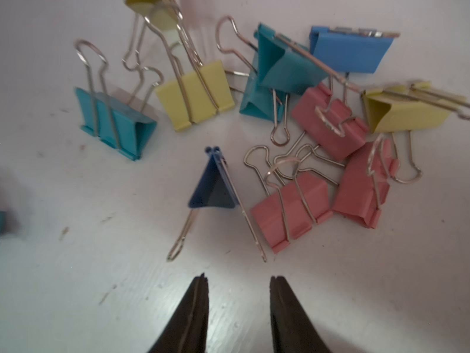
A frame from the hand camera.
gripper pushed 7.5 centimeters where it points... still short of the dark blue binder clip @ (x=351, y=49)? Yes.
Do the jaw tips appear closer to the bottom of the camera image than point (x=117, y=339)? No.
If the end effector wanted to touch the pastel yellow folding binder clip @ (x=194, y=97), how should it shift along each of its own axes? Left by 3.8 centimeters, up by 7.0 centimeters and forward by 9.3 centimeters.
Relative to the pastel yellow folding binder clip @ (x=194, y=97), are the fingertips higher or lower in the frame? Lower.
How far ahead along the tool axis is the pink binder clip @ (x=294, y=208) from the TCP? ~5.1 centimeters.
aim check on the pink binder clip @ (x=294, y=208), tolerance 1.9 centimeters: No.
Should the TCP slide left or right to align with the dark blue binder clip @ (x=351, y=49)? Right.
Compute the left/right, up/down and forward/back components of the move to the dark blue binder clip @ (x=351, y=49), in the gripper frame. Right by 7.8 centimeters, up by 10.0 centimeters and forward by 10.7 centimeters.
